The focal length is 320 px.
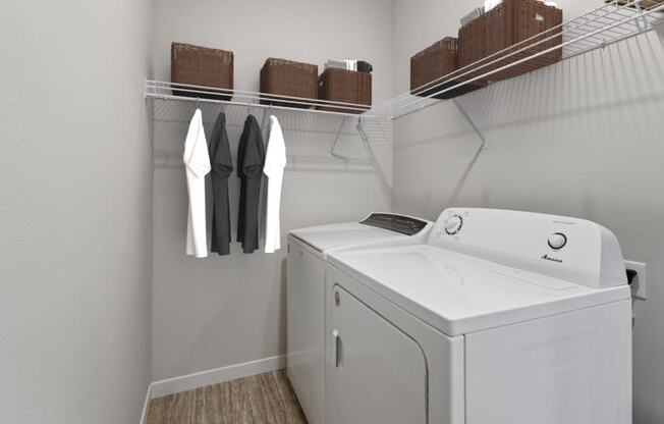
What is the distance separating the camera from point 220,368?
2.10 meters

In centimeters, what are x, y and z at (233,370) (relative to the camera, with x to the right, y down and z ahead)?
(-65, 104, 213)

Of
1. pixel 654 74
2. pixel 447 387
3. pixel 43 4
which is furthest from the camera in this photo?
pixel 654 74

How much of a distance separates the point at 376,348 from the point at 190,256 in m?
1.47

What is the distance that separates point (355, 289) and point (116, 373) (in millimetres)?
872

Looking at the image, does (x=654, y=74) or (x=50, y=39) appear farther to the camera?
(x=654, y=74)

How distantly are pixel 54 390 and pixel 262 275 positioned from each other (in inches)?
62.8

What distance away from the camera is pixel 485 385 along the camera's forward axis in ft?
2.38

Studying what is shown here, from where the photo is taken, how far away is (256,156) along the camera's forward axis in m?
1.86

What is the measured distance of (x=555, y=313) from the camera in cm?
81

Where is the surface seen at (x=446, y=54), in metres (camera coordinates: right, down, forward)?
(0.56, -0.77, 1.57)

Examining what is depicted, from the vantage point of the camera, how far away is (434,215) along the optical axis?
6.88 feet

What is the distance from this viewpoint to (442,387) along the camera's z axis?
2.36 feet

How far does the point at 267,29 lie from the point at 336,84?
0.65 metres

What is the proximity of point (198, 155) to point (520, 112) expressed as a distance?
161cm

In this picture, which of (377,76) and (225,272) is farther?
(377,76)

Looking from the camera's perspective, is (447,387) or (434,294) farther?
(434,294)

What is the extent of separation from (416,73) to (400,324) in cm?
143

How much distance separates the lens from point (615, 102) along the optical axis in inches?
46.1

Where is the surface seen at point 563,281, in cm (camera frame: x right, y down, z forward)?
(70, 21, 97)

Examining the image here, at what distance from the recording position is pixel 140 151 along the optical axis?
4.87 feet

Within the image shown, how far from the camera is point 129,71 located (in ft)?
4.19

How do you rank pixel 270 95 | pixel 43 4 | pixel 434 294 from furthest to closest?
pixel 270 95
pixel 434 294
pixel 43 4
